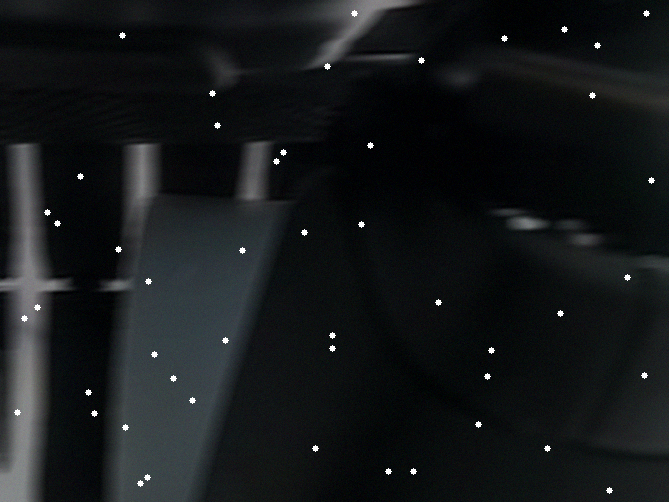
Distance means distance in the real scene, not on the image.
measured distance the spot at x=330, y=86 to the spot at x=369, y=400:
33 millimetres
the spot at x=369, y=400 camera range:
68 millimetres
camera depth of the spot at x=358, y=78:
75 millimetres
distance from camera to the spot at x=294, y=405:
74 millimetres
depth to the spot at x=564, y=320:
64 millimetres
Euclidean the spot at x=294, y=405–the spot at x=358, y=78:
31 millimetres
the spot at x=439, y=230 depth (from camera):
65 millimetres
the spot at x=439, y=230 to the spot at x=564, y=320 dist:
11 millimetres
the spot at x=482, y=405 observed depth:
66 millimetres
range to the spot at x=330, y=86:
83 millimetres
